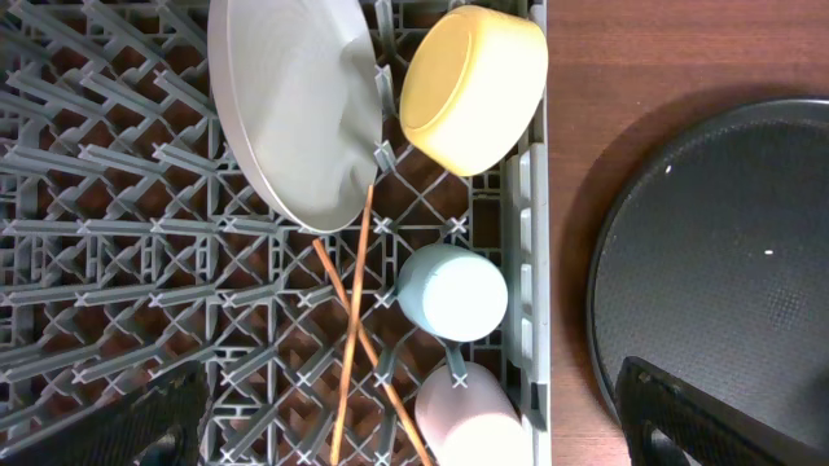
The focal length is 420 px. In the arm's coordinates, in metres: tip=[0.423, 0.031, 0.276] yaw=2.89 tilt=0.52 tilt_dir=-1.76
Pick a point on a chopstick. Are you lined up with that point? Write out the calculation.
Chopstick: pixel (369, 198)
Where the gripper would land: (422, 304)
Gap right in the picture ≈ -0.045 m
Gap up in the picture ≈ 0.077 m
Picture right, in the arm's axes = (cos(yaw), sin(yaw)) = (cos(2.89), sin(2.89)) = (-0.969, 0.249)
Picture up, in the arm's axes = (-sin(yaw), cos(yaw)) = (-0.249, -0.969)
Move = gap right × picture right + gap up × picture up = -0.045 × (-0.969, 0.249) + 0.077 × (-0.249, -0.969) = (0.024, -0.086) m
Goal = tip + move = (0.423, 0.031) + (0.024, -0.086) = (0.447, -0.055) m
Length of the move = √(0.024² + (-0.086)²) = 0.089 m
Lined up (within 0.02 m)? 0.089 ≥ 0.02, so no
